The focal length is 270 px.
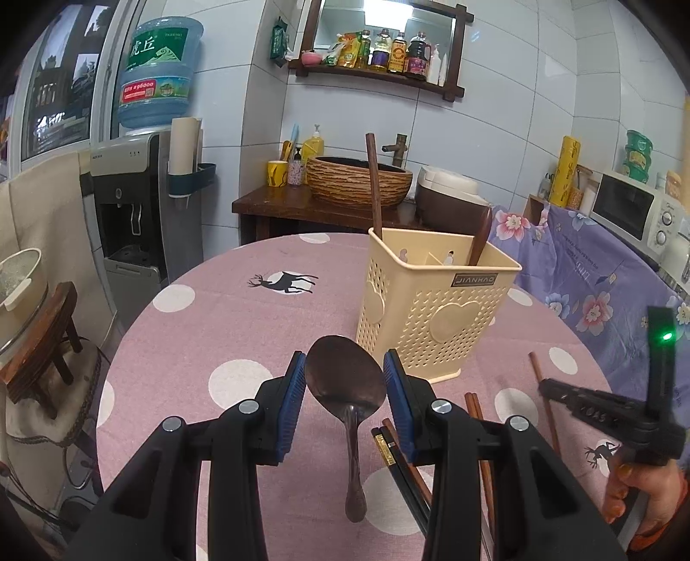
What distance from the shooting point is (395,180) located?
77.9 cm

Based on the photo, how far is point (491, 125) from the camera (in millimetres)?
936

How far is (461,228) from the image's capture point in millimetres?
757

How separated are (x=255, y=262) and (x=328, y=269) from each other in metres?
0.133

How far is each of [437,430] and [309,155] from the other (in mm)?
1162

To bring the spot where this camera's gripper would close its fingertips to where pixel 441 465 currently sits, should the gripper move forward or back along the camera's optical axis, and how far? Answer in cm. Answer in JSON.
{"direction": "back", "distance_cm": 7.7}

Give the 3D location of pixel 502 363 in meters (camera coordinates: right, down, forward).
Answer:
(0.224, 0.105, 0.320)

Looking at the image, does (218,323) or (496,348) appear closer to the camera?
(218,323)

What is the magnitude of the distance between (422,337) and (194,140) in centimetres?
73.7

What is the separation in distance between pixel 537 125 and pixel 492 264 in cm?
131.1

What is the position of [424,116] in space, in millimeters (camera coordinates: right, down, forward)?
(354, -777, 967)

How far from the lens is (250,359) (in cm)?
27.6

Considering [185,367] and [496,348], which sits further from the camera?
[496,348]

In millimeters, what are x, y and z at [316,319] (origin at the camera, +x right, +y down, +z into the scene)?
(-39, 40, 353)

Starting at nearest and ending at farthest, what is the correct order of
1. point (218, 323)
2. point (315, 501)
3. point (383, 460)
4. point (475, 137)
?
point (315, 501)
point (383, 460)
point (218, 323)
point (475, 137)

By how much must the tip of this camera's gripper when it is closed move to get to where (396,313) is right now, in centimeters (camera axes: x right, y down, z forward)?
(3.8, -1.6, 6.7)

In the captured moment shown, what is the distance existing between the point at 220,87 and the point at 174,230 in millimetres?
509

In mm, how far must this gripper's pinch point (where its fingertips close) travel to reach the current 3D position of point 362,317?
127

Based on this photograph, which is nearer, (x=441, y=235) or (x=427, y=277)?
(x=427, y=277)

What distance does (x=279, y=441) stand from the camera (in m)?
0.068

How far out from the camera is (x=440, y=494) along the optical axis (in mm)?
44

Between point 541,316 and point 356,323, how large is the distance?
0.406 meters

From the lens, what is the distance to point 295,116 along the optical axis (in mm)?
1005

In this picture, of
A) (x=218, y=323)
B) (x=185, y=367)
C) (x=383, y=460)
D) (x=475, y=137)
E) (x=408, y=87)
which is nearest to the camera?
(x=383, y=460)

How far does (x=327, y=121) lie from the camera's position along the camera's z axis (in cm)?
101.5

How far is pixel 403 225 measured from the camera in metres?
0.781

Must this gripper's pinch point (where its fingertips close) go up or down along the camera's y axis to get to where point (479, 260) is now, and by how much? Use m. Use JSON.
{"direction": "up", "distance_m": 0.067}
